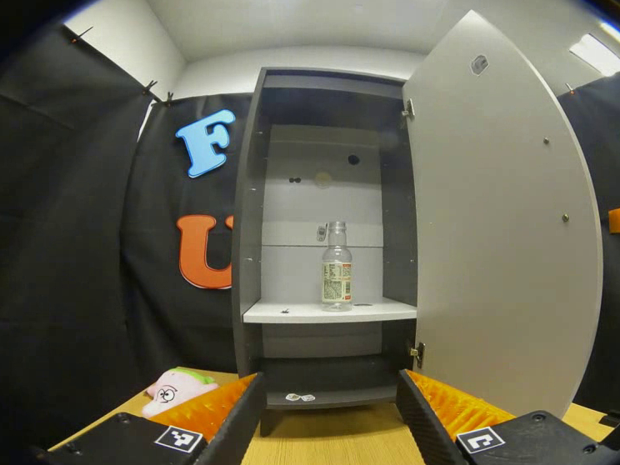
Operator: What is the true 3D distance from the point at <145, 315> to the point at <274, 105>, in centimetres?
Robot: 93.4
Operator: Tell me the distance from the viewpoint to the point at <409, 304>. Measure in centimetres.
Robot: 52.7
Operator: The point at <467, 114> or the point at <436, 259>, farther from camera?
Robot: point at <436, 259>
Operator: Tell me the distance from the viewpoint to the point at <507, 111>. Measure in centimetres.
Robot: 23.3
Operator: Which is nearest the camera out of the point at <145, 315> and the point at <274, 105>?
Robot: point at <274, 105>
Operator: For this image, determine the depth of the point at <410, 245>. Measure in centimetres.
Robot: 54.0
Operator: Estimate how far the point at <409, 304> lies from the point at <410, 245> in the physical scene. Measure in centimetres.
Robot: 14.7
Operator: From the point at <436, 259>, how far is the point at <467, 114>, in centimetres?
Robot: 28.6
